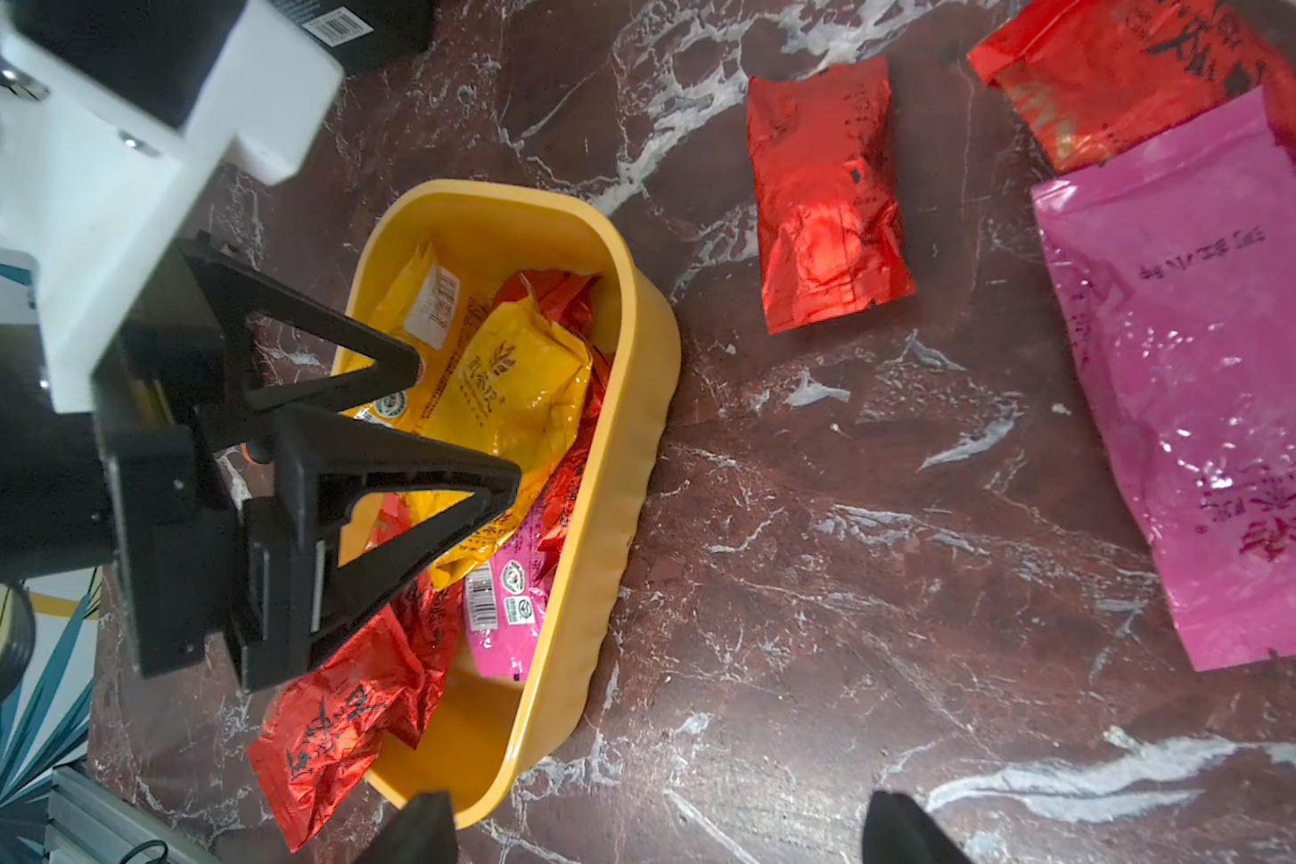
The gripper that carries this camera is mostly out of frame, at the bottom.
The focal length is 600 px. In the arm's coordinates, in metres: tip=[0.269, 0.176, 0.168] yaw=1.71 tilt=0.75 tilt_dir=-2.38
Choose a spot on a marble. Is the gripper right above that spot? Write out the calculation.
Marble: at (893, 616)
Spot straight below the gripper: (851, 668)
Error right in the picture ~ 0.016 m
Error up in the picture ~ 0.019 m
Picture right, in the arm's axes = (cos(yaw), sin(yaw)) = (cos(1.71), sin(1.71)) = (-0.139, 0.990)
Picture up, in the arm's axes = (-sin(yaw), cos(yaw)) = (-0.990, -0.139)
Move = error right * picture right + error up * picture up = 0.016 * (-0.139, 0.990) + 0.019 * (-0.990, -0.139) = (-0.021, 0.013) m
Goal = tip + move = (0.269, 0.176) + (-0.021, 0.013) = (0.248, 0.189) m
Distance to move = sqrt((-0.021)**2 + 0.013**2) = 0.025 m
Lined up (within 0.02 m)? 0.025 >= 0.02, so no
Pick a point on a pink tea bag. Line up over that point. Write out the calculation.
Pink tea bag: at (1226, 360)
Spot straight below the gripper: (851, 668)
Error right in the picture ~ 0.105 m
Error up in the picture ~ 0.088 m
Picture right, in the arm's axes = (cos(yaw), sin(yaw)) = (cos(1.71), sin(1.71)) = (-0.139, 0.990)
Picture up, in the arm's axes = (-sin(yaw), cos(yaw)) = (-0.990, -0.139)
Move = error right * picture right + error up * picture up = 0.105 * (-0.139, 0.990) + 0.088 * (-0.990, -0.139) = (-0.102, 0.092) m
Goal = tip + move = (0.269, 0.176) + (-0.102, 0.092) = (0.167, 0.268) m
Distance to move = sqrt((-0.102)**2 + 0.092**2) = 0.137 m
Lined up before the move (within 0.02 m)? 0.137 >= 0.02, so no
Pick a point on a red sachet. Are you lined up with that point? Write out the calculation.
Red sachet: at (833, 267)
Spot straight below the gripper: (851, 668)
Error right in the picture ~ 0.003 m
Error up in the picture ~ 0.139 m
Picture right, in the arm's axes = (cos(yaw), sin(yaw)) = (cos(1.71), sin(1.71)) = (-0.139, 0.990)
Picture up, in the arm's axes = (-sin(yaw), cos(yaw)) = (-0.990, -0.139)
Move = error right * picture right + error up * picture up = 0.003 * (-0.139, 0.990) + 0.139 * (-0.990, -0.139) = (-0.138, -0.016) m
Goal = tip + move = (0.269, 0.176) + (-0.138, -0.016) = (0.131, 0.160) m
Distance to move = sqrt((-0.138)**2 + (-0.016)**2) = 0.139 m
Lined up (within 0.02 m)? 0.139 >= 0.02, so no
